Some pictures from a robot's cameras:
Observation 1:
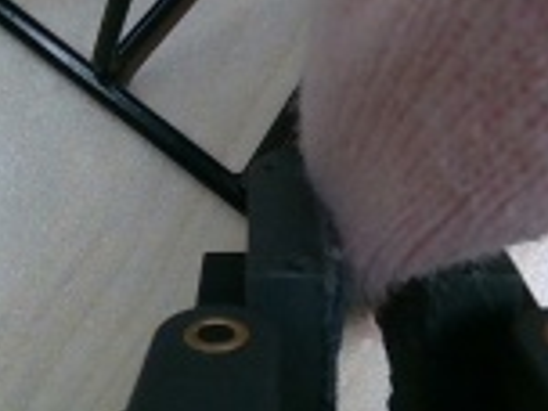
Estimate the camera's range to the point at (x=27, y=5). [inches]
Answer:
6
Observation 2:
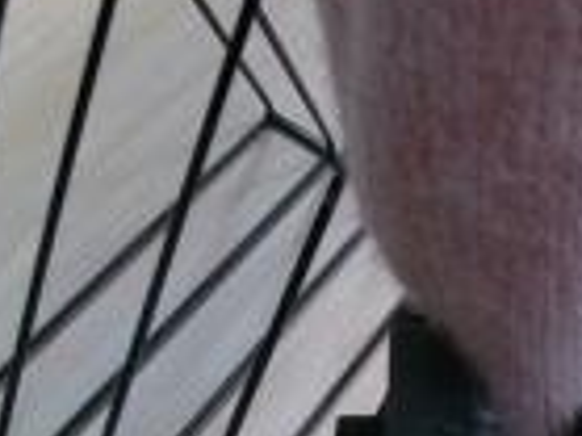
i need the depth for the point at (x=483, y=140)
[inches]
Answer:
3
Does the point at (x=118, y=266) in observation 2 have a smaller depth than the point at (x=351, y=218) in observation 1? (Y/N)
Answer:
N.
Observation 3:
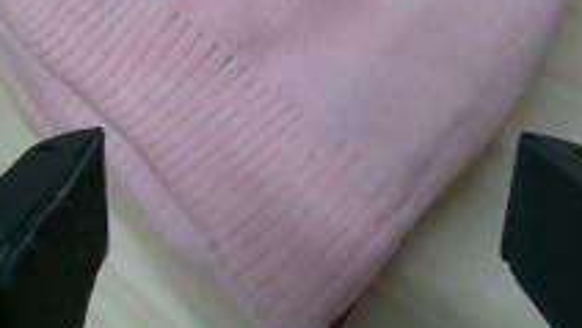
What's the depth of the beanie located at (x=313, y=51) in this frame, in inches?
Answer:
7
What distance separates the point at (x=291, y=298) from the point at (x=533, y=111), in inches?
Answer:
3
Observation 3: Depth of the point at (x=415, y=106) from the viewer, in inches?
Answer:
6
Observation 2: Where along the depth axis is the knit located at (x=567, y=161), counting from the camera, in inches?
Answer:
3
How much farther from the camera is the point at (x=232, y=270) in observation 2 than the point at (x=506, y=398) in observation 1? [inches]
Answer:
11
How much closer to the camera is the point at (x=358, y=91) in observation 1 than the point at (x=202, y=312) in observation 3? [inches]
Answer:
3
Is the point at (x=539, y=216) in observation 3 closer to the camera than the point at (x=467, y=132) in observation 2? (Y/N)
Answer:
N.
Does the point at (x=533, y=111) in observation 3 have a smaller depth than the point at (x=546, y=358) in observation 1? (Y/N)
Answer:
N.
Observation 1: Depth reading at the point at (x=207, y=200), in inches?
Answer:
5
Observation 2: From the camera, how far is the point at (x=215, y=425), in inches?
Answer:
13
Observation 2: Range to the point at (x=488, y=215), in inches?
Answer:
3
